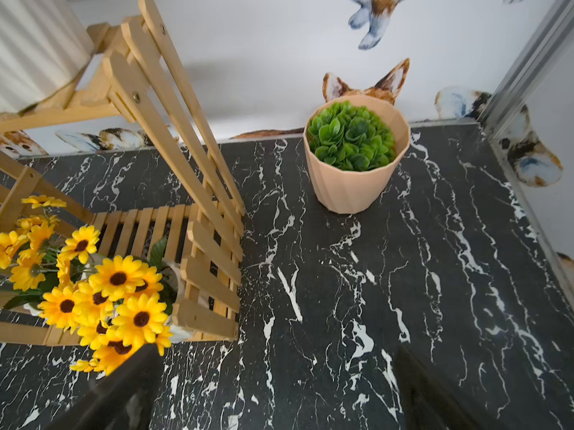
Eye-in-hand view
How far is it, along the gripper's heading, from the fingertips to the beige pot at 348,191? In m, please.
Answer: 0.25
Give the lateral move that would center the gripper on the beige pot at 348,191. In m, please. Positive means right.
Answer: 0.09
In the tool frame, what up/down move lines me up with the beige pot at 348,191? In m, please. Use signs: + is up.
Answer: -0.03
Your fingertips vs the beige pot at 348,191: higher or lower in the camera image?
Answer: lower
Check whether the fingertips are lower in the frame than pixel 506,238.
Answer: yes
